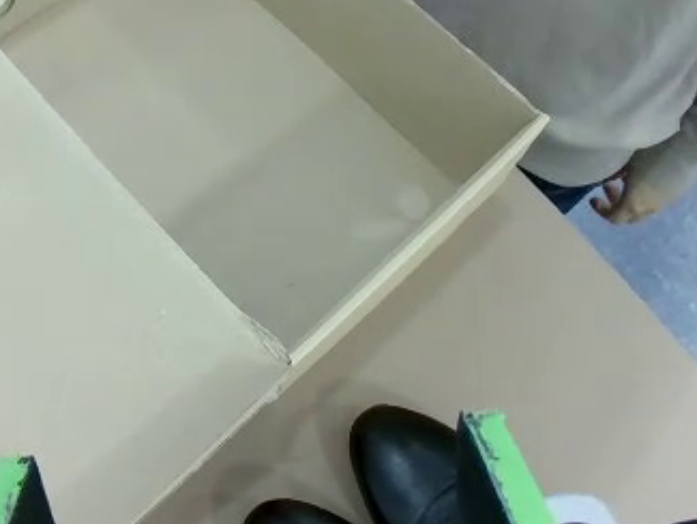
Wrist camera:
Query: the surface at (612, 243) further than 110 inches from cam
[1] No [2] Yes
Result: 1
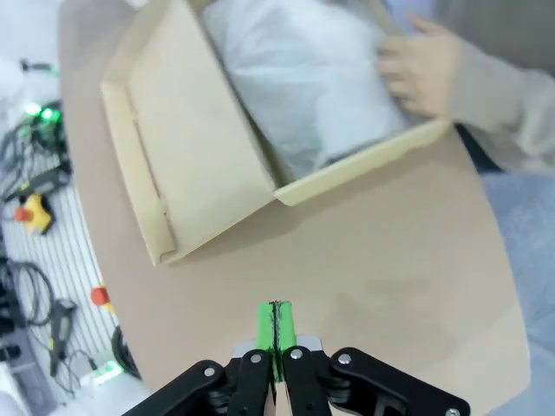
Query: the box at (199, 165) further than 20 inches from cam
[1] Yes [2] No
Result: 2
